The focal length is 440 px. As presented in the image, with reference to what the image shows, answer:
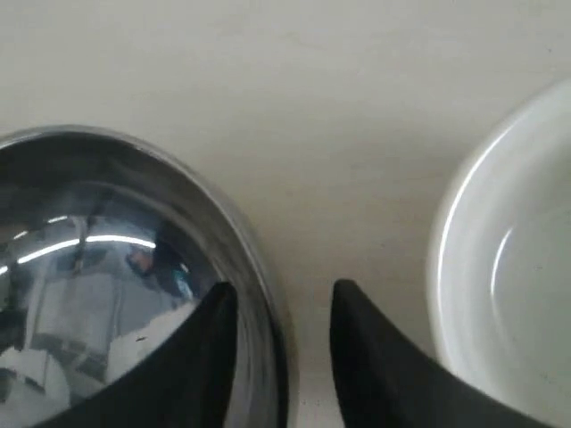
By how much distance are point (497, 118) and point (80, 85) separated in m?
0.189

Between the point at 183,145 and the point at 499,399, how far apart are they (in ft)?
0.511

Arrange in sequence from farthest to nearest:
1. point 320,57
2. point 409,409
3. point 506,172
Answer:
point 320,57 > point 506,172 > point 409,409

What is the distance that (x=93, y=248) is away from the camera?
17.0 cm

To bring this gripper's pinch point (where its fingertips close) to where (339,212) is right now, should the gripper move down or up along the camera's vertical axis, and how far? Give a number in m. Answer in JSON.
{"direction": "up", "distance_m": 0.025}

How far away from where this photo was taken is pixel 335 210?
0.575ft

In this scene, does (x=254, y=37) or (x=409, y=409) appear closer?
(x=409, y=409)

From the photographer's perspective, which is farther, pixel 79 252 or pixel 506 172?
pixel 79 252

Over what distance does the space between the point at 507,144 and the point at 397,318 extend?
0.075 meters

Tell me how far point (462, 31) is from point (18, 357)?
21.6cm

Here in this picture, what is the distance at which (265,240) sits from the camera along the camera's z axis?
0.179 metres

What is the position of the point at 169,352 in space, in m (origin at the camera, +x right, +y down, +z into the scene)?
(-0.021, 0.029, 0.081)

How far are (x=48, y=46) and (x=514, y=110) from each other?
0.723 ft

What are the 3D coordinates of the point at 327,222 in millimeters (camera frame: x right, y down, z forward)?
(17, 10, 175)

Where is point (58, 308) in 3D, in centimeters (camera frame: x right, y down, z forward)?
(-8.7, 4.3, 17.0)

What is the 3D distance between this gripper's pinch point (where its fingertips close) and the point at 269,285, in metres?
0.051

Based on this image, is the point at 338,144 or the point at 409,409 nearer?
the point at 409,409

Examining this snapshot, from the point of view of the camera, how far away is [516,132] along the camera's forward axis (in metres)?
0.118

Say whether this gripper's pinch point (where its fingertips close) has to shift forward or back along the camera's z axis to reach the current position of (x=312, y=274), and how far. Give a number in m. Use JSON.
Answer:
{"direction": "forward", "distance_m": 0.051}

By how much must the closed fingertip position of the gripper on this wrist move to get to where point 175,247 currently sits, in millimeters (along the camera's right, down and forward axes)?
(-42, -12, 50)

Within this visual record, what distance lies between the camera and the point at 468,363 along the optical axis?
15.2 centimetres

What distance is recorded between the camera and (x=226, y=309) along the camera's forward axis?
0.098 metres

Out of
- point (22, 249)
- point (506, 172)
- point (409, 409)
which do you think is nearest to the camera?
point (409, 409)

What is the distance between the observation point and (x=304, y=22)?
198mm

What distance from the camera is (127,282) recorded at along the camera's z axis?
0.170 meters

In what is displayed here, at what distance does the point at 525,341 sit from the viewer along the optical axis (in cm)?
15.0

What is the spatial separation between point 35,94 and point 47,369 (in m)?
0.133
